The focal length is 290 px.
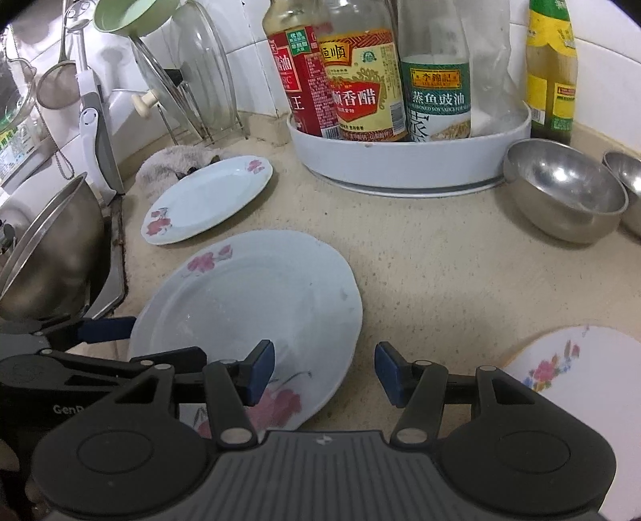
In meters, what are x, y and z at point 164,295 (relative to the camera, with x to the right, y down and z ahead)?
(-0.133, 0.014, 0.225)

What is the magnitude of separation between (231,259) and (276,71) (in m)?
0.309

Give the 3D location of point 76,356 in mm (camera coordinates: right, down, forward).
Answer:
(-130, 41, 113)

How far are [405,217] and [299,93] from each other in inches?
6.09

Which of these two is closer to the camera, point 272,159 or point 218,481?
point 218,481

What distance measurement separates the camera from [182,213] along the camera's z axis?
0.331m

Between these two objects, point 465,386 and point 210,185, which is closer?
point 465,386

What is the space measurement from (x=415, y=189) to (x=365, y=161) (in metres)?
0.052

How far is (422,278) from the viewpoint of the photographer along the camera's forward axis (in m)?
0.199

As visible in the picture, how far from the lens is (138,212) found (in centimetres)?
39.8

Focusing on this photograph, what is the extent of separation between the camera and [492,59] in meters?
0.201

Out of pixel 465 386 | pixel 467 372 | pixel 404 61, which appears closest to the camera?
pixel 465 386

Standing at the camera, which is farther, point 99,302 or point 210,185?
point 210,185

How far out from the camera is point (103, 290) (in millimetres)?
267

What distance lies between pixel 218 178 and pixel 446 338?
34.2 cm

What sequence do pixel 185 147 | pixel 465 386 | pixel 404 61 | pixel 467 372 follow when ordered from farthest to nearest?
pixel 185 147 > pixel 404 61 > pixel 467 372 > pixel 465 386

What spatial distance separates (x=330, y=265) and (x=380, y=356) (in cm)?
9.3

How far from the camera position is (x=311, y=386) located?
0.486 feet

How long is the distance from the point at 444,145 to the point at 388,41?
0.318 ft

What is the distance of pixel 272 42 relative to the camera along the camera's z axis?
20.8 cm

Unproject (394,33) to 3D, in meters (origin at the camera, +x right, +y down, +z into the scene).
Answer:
(0.056, -0.195, 0.174)

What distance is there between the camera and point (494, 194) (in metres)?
0.244

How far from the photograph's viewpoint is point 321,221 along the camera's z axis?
0.266 m
